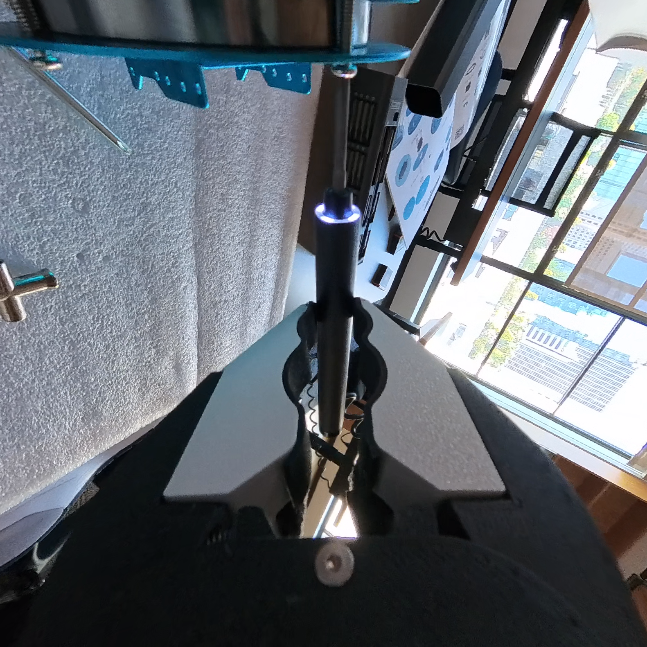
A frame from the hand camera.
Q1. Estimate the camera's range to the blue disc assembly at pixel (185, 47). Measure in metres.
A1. 0.066 m.

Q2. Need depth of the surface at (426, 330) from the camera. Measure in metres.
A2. 1.606 m.

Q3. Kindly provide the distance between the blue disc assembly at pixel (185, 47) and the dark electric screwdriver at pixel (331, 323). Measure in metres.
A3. 0.094 m.

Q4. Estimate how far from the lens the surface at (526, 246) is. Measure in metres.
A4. 3.019 m.

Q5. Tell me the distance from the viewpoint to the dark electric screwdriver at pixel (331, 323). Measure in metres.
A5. 0.138 m.

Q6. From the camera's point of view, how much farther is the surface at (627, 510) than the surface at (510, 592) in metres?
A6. 2.599 m.

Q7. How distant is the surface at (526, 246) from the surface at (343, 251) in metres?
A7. 3.546 m.

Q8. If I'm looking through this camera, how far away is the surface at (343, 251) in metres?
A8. 0.117 m.

